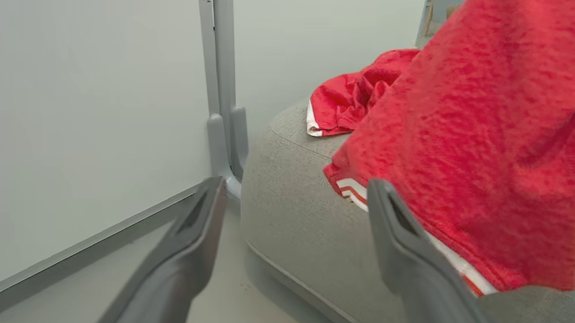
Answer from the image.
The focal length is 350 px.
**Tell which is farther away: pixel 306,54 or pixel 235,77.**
pixel 306,54

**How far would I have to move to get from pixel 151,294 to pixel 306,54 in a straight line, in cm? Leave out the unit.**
96.4

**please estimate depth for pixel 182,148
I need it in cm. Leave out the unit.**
77.8

